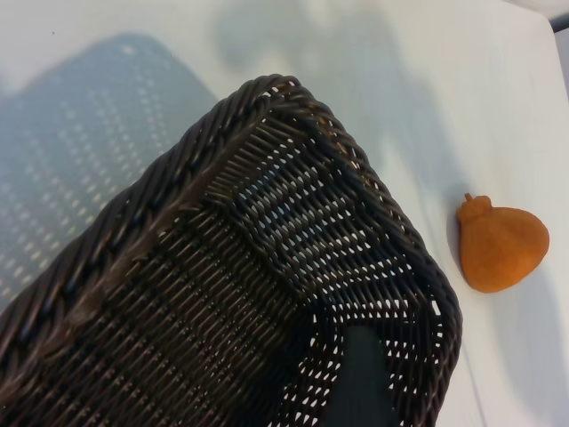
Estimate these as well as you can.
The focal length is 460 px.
Determine the distance from point <243, 48> to point <99, 165>. I need it in centimetres.
A straight line from point <243, 48> to point <99, 165> would be 12.8 centimeters long.

i need the depth for point <478, 382>
I need it in centimetres.
The camera is separated from point <478, 382> by 42.0 centimeters.

How much depth separates point <99, 165> from point <243, 48> in centimetres?
Subtracting the depth of point <99, 165> from that of point <243, 48> gives 7.3 centimeters.

